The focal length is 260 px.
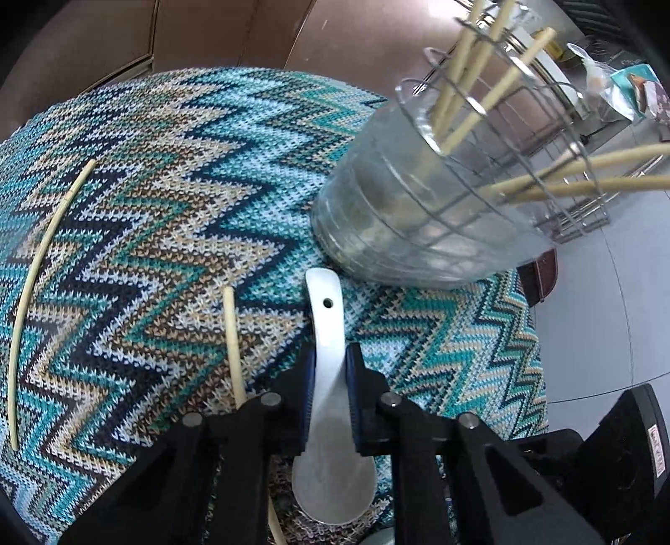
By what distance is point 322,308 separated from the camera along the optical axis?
0.124 m

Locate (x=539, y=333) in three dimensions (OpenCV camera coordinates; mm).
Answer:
(591, 146, 542)

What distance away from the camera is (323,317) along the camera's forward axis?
0.400 ft

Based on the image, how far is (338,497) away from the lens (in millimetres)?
89

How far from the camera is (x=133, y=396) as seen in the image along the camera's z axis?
0.084 m

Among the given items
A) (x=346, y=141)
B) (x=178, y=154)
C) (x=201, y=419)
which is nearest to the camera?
(x=201, y=419)

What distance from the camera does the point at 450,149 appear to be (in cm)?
7.6

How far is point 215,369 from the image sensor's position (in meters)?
0.106

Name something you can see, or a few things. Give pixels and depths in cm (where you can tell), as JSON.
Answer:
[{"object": "clear utensil holder", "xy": [418, 218]}, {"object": "larger white spoon", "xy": [329, 402], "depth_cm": 10.8}]

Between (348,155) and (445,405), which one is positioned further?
(445,405)

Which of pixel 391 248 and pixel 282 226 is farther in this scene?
pixel 282 226

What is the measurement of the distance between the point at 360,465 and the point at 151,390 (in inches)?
4.08

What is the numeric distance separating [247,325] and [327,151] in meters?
0.142

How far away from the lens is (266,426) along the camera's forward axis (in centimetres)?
6.8

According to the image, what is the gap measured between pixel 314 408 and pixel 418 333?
0.086m

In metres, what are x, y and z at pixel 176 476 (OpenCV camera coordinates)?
(-0.039, 0.048, 0.042)

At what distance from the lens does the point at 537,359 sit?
0.221 metres

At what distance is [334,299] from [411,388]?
2.96 inches
